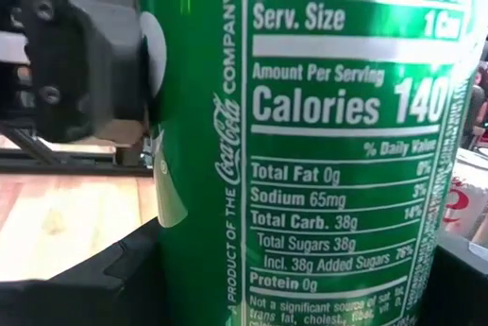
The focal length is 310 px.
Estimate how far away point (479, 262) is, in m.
0.064
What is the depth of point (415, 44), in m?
0.049
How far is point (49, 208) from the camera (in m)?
0.498
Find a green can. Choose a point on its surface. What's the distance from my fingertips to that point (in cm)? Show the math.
Where the fingertips would meet: at (291, 219), depth ≈ 10.9 cm
Green can: at (311, 102), depth ≈ 4.9 cm
Forward = object depth − fingertip depth = 4.9 − 10.9 = -6.0 cm
Right of the fingertips ≈ -0.3 cm
Down from the fingertips ≈ -2.9 cm
Total distance = √(forward² + right² + down²) = √((-6.0)² + (-0.3)² + (-2.9)²) = 6.7 cm
